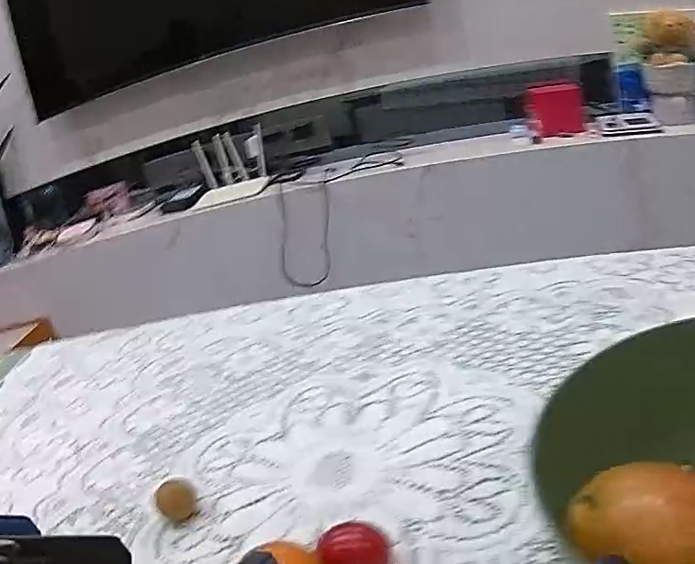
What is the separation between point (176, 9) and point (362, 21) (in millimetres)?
512

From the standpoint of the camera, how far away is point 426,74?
1819 mm

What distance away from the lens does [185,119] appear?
1.993 metres

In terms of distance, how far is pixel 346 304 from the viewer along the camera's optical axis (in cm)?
64.1

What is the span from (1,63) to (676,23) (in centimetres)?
201.0

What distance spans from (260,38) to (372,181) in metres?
0.520

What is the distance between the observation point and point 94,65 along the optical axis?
6.193 feet

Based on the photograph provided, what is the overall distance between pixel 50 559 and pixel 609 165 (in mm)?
1596

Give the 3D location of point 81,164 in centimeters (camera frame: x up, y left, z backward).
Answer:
(40.6, 87.1, -212.2)

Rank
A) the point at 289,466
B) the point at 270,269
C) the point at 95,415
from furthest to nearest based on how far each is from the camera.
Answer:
1. the point at 270,269
2. the point at 95,415
3. the point at 289,466

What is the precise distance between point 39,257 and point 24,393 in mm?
1494

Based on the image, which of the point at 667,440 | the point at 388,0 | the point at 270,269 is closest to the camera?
the point at 667,440

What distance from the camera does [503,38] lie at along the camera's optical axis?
173.7cm

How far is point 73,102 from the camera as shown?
1.940 m

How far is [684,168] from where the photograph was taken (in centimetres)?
150.9

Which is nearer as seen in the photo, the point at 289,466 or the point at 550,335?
the point at 289,466

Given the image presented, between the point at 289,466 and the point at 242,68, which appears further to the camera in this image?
the point at 242,68

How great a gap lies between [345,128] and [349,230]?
14.78 inches

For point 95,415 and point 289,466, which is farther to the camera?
point 95,415

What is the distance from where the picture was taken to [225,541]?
0.363m

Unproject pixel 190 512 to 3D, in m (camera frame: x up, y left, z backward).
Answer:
(-0.133, 0.096, -0.387)

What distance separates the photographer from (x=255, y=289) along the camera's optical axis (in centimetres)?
185.9

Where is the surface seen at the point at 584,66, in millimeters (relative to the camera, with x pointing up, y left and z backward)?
(610, -621, -1746)
